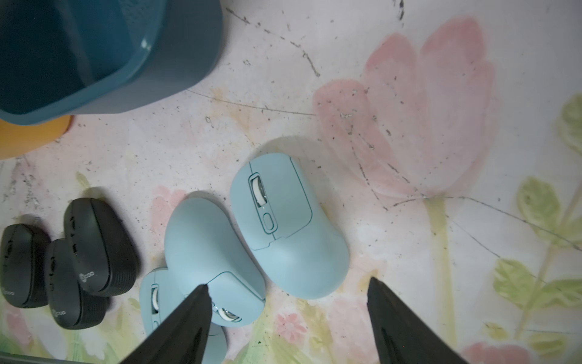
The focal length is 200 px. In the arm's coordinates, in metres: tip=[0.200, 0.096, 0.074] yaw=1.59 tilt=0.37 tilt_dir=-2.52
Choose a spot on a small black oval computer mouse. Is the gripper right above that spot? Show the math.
Small black oval computer mouse: at (77, 308)
Where the gripper would land: (301, 256)
Gap right in the picture: about -0.234 m
Gap up in the picture: about -0.092 m
Picture right, in the arm's axes = (cos(yaw), sin(yaw)) = (cos(1.59), sin(1.59)) = (-0.019, 1.000)
Picture up, in the arm's axes = (-sin(yaw), cos(yaw)) = (-1.000, -0.019)
Move = gap right * picture right + gap up * picture up = -0.234 * (-0.019, 1.000) + (-0.092) * (-1.000, -0.019) = (0.096, -0.232) m
Target = tip + move = (0.200, 0.096) + (0.096, -0.232) = (0.296, -0.136) m
Distance to move = sqrt(0.096^2 + (-0.232)^2) = 0.251 m
Lined up (within 0.02 m)? 0.251 >= 0.02, so no
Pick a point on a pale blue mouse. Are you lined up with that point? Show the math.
Pale blue mouse: at (160, 294)
Where the gripper would land: (301, 256)
Gap right in the picture: about -0.125 m
Gap up in the picture: about -0.056 m
Picture right, in the arm's axes = (cos(yaw), sin(yaw)) = (cos(1.59), sin(1.59)) = (-0.019, 1.000)
Picture up, in the arm's axes = (-sin(yaw), cos(yaw)) = (-1.000, -0.019)
Move = gap right * picture right + gap up * picture up = -0.125 * (-0.019, 1.000) + (-0.056) * (-1.000, -0.019) = (0.058, -0.124) m
Target = tip + move = (0.200, 0.096) + (0.058, -0.124) = (0.258, -0.028) m
Distance to move = sqrt(0.058^2 + (-0.124)^2) = 0.137 m
Lined up (within 0.02 m)? 0.137 >= 0.02, so no
